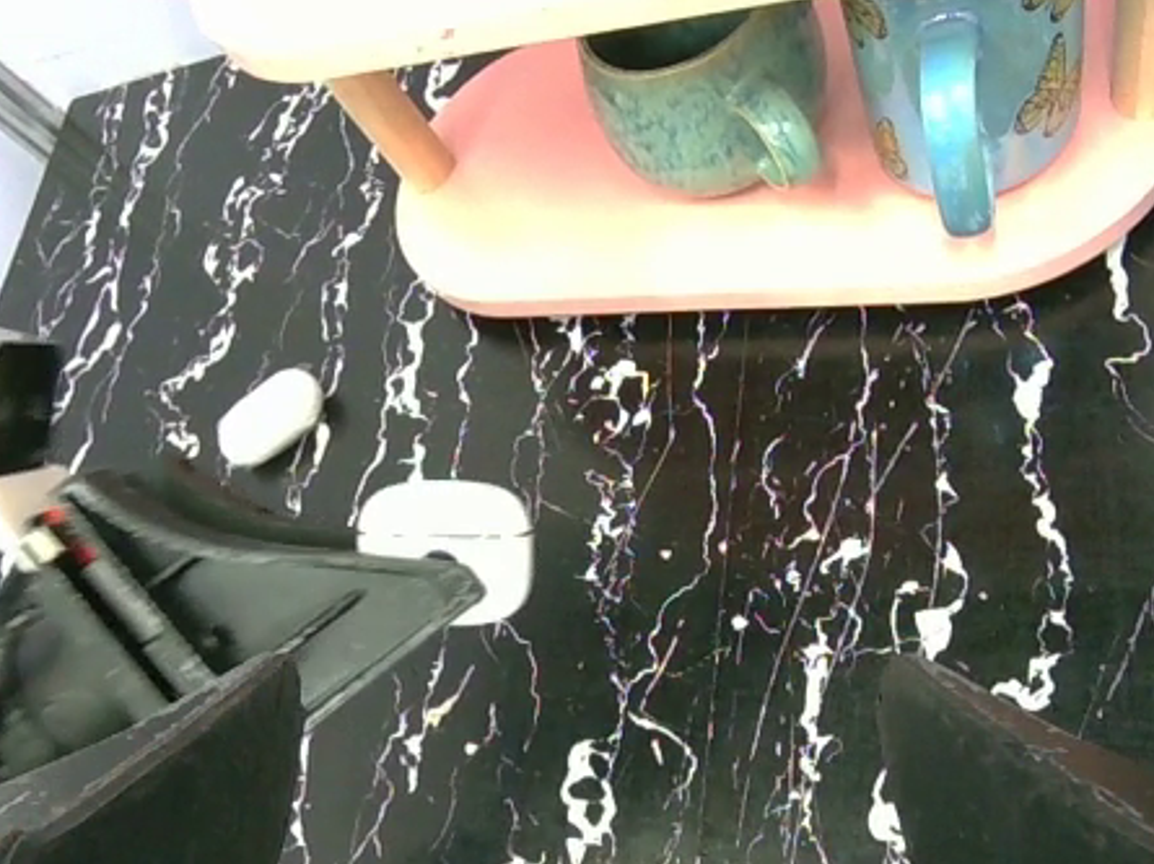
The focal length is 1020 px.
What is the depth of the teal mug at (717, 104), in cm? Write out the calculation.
Actual size: about 9.9 cm
Edge pixels: (599, 122), (822, 90)
Apparent size = sqrt((822 - 599)^2 + (122 - 90)^2) = 225 px
Depth = focal length * actual size / apparent size = 1020 * 9.9 / 225 = 44.9 cm
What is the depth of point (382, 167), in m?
0.639
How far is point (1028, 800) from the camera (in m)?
0.097
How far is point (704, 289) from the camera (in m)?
0.477
